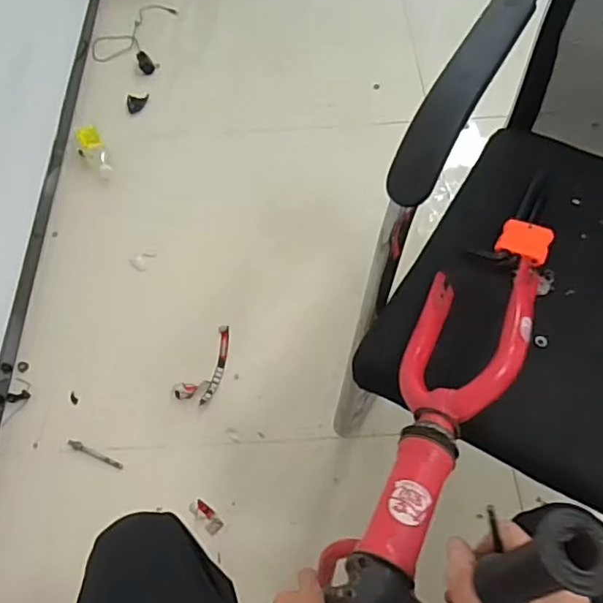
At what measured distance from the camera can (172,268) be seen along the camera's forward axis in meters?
1.201

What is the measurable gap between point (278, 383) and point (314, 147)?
59.9 cm

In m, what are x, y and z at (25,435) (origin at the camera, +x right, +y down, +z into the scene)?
(-0.494, 0.240, 1.032)

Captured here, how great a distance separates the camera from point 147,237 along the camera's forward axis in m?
1.239

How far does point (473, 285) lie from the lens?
0.644m

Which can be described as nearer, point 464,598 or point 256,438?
point 464,598

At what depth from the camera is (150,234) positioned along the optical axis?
1243 millimetres

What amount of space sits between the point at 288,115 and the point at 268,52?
24.7 centimetres

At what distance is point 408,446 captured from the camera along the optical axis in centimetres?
47.3

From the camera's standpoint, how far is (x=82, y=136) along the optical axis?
1.359 meters

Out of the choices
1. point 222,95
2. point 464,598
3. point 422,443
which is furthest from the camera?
point 222,95

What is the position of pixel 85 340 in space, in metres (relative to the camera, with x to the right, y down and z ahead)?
(-0.425, 0.077, 1.128)

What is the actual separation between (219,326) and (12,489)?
458 millimetres

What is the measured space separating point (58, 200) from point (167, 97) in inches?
15.66

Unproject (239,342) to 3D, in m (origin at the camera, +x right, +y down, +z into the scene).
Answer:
(-0.123, 0.081, 1.134)

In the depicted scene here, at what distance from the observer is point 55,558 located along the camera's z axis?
0.938 m

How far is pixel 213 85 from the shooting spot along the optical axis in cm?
150.7

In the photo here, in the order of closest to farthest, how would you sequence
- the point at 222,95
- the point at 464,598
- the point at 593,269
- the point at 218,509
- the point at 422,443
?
the point at 464,598 < the point at 422,443 < the point at 593,269 < the point at 218,509 < the point at 222,95

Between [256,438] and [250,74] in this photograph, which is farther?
[250,74]

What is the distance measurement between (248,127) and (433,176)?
3.213ft

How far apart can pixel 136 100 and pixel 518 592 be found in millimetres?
1441

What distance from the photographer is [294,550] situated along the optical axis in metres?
0.932
